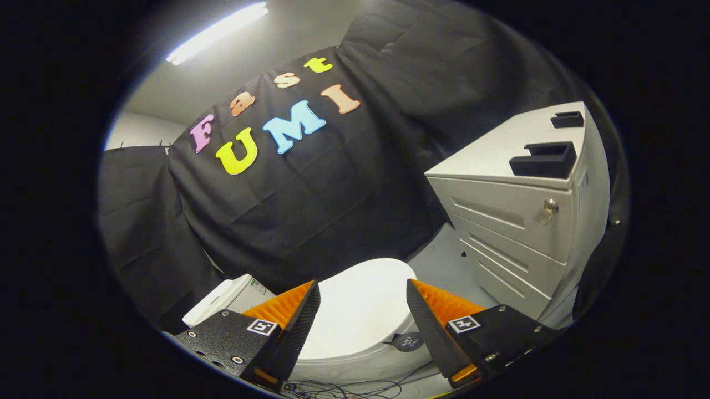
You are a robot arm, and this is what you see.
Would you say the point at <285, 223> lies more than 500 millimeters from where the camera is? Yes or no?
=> yes
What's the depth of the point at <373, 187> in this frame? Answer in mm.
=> 1100
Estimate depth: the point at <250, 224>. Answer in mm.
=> 960
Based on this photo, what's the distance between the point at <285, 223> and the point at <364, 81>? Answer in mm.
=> 1198
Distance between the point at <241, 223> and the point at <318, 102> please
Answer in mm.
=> 1030
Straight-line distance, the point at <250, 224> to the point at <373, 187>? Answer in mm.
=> 804
